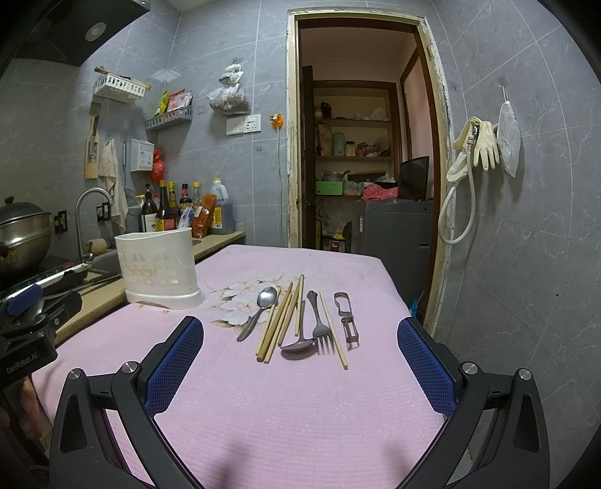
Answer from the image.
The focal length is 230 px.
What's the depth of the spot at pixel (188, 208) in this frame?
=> 0.947 m
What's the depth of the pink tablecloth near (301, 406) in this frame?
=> 0.174 m
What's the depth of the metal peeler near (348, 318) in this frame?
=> 0.310 m
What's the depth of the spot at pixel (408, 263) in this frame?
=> 1.352 m
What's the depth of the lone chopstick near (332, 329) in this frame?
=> 0.291 m
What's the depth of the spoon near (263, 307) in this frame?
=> 0.365 m
